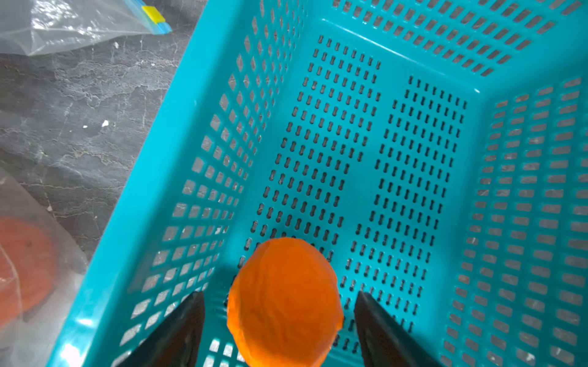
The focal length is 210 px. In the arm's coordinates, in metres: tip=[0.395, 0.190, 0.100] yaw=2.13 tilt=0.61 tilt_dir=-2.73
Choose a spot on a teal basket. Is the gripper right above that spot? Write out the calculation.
Teal basket: at (380, 129)
Going straight down, the gripper lands at: (275, 260)
Gap right in the picture ≈ 0.099 m
Gap up in the picture ≈ 0.114 m
Picture right, in the arm's axes = (cos(yaw), sin(yaw)) = (cos(2.13), sin(2.13)) = (-0.531, 0.848)
Picture up, in the arm's axes = (-sin(yaw), cos(yaw)) = (-0.848, -0.531)
Move = gap right · picture right + gap up · picture up = 0.099 · (-0.531, 0.848) + 0.114 · (-0.848, -0.531) = (-0.149, 0.023) m
Target = tip + move = (0.395, 0.190) + (-0.149, 0.023) = (0.246, 0.213) m
Distance to move = √((-0.149)² + 0.023²) = 0.151 m
Lined up (within 0.02 m)? 0.151 ≥ 0.02, so no
